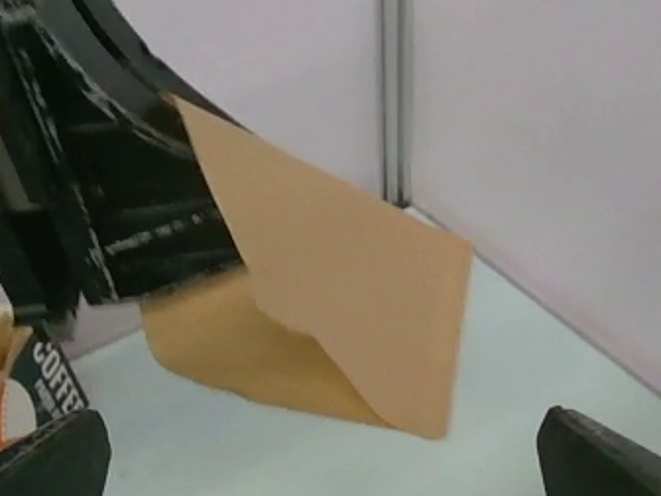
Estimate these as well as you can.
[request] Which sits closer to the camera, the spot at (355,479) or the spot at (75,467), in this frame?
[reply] spot at (75,467)
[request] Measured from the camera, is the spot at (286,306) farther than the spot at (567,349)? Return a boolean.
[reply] false
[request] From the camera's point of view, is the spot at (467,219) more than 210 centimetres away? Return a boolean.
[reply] false
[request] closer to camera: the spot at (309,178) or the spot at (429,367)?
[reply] spot at (429,367)
